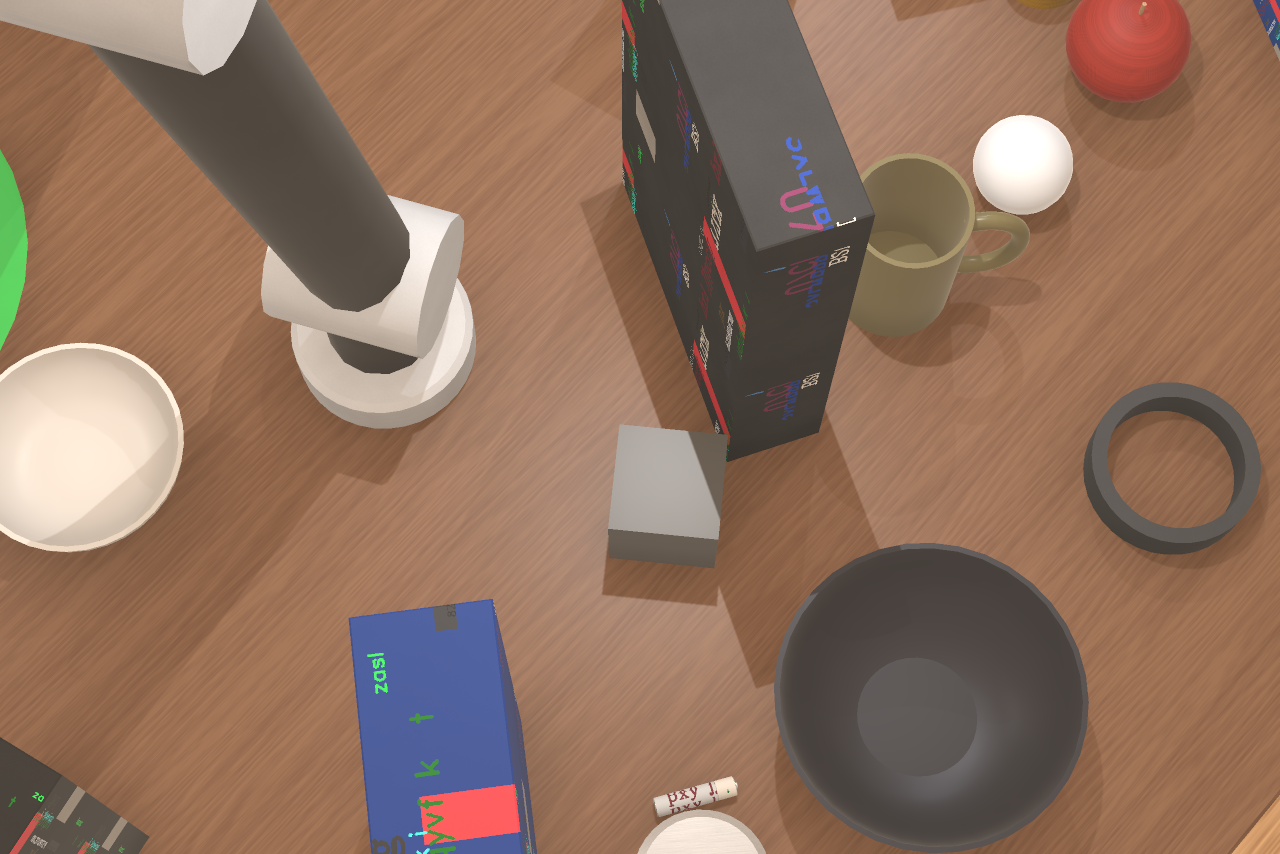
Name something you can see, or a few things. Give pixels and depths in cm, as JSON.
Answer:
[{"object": "bowl", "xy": [931, 697], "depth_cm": 119.6}]

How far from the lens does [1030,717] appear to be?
1177 mm

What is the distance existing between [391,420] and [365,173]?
0.891 feet

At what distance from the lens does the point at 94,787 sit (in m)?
1.182

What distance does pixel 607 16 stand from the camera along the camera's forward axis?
1331mm

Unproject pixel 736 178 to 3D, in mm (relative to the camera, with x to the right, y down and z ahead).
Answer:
(42, -109, 968)

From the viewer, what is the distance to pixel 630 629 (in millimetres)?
1211

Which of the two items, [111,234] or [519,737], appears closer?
[519,737]

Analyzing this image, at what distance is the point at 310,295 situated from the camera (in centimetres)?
112.2

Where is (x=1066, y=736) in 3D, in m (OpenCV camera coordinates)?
(0.221, 0.160, 1.147)

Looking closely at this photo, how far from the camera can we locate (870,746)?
1.187m

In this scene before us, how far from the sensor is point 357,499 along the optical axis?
123.4cm

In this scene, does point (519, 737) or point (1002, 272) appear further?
point (1002, 272)

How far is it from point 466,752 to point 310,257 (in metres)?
0.241

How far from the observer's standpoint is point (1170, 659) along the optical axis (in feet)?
3.962

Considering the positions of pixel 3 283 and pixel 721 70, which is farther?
pixel 3 283

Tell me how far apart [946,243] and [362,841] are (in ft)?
1.515

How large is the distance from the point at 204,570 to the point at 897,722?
0.388 meters
